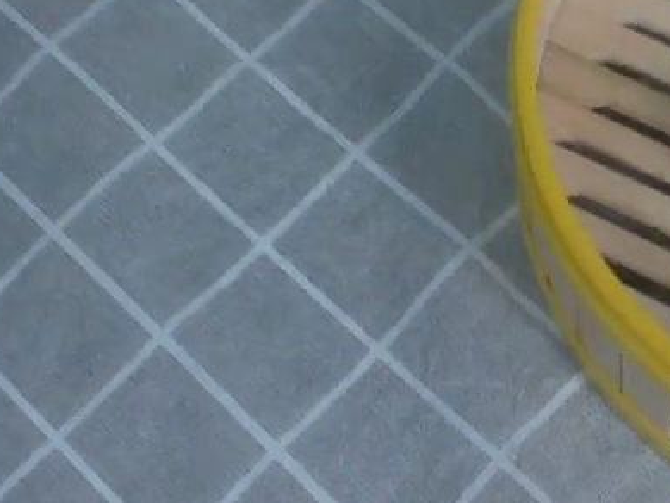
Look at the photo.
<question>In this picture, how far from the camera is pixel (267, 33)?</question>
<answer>491 mm.</answer>
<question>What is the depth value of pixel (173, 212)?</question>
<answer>471 mm.</answer>
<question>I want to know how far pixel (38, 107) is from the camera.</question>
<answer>493 mm.</answer>
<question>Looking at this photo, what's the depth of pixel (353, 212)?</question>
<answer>462 mm.</answer>
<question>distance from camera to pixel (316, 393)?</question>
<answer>441 mm.</answer>
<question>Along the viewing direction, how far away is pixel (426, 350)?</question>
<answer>440 mm.</answer>
